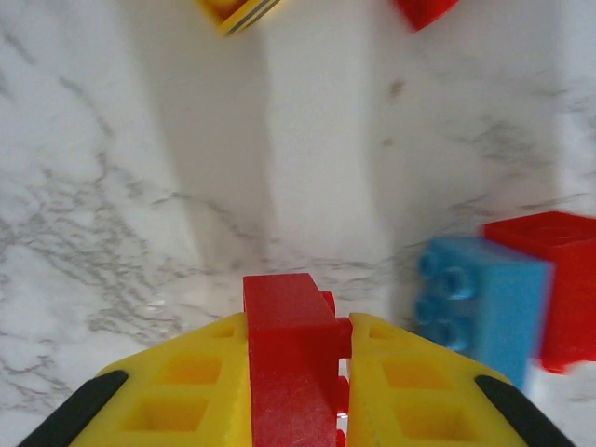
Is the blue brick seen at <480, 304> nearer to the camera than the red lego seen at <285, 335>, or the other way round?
Pretty sure it's the red lego.

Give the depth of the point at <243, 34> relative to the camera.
Estimated at 10.4 centimeters.

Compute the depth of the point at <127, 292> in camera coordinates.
The depth is 11.3 centimeters.

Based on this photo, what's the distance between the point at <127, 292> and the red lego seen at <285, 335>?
roughly 6.4 centimeters

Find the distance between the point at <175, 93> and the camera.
Its depth is about 10.4 centimeters.

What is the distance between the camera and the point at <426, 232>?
Roughly 12.5 centimeters.

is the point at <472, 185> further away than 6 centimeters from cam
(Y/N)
Y

